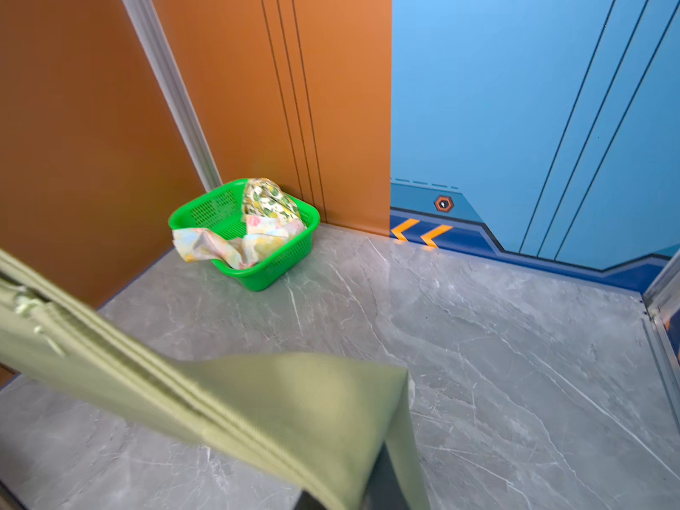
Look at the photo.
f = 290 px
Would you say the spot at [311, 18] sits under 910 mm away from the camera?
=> Yep.
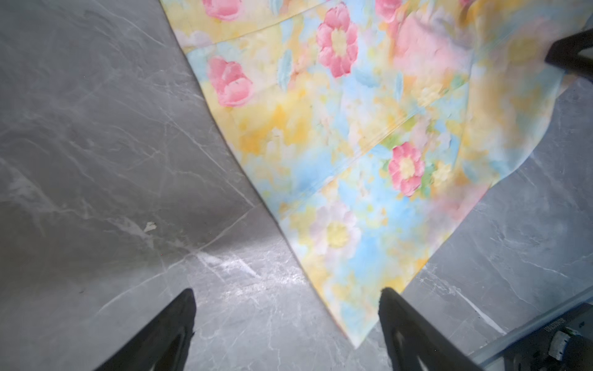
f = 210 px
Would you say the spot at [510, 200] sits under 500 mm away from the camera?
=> Yep.
